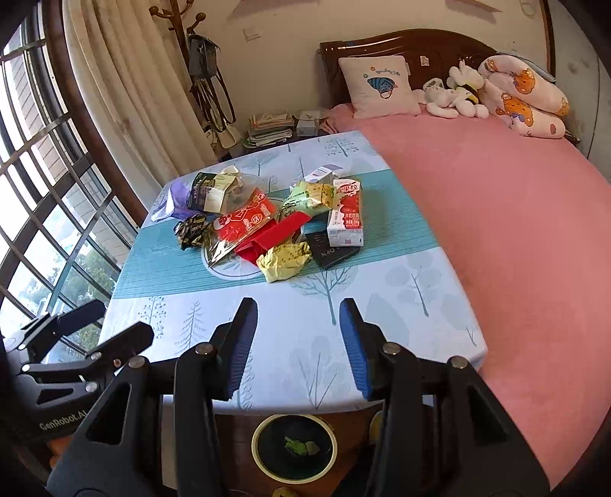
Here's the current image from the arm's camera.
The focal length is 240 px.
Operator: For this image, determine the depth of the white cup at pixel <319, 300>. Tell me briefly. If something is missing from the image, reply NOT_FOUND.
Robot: NOT_FOUND
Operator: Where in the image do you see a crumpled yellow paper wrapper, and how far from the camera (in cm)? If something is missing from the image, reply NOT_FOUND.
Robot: <285, 261>, 35.3 cm
